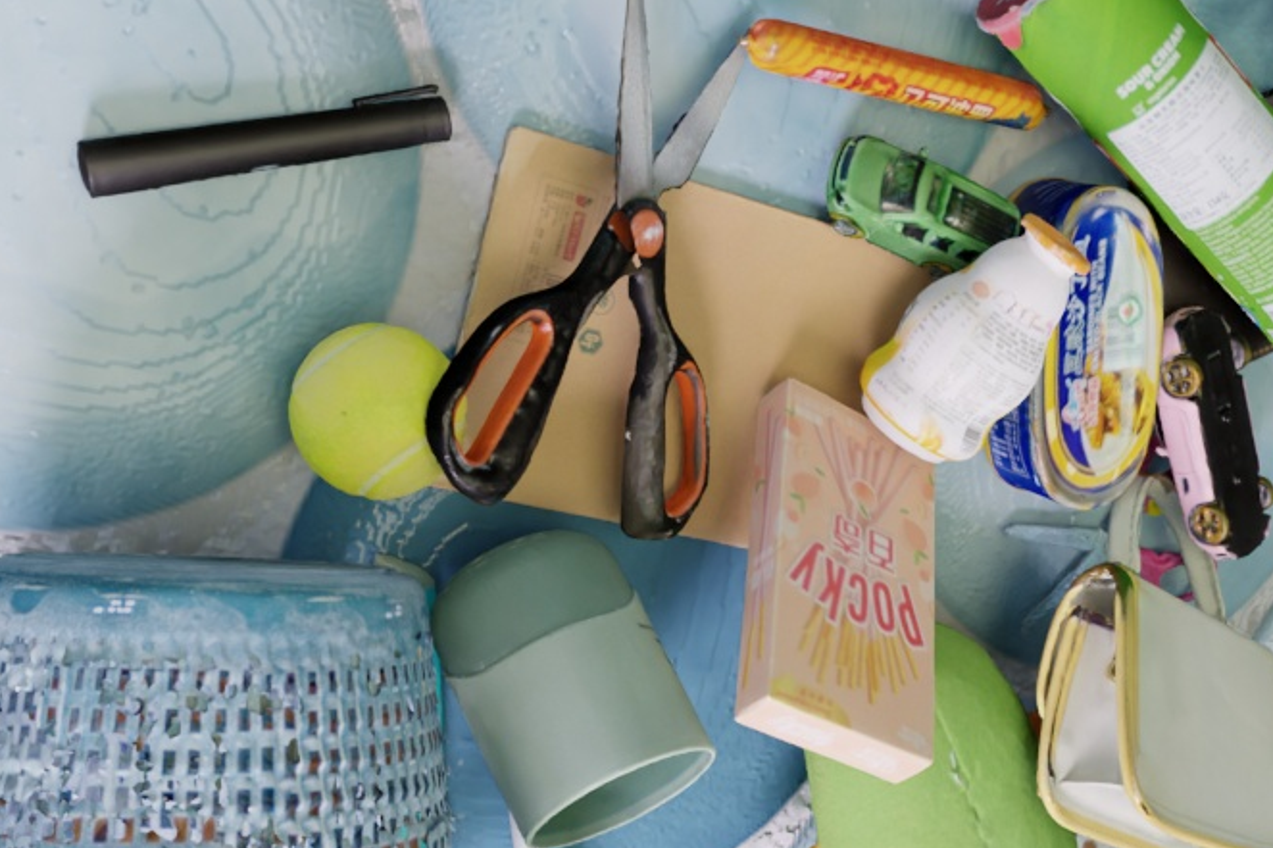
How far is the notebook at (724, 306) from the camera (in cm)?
74.8
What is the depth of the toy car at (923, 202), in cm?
75.9
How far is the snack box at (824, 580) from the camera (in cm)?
73.2
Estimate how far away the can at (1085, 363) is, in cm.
80.8
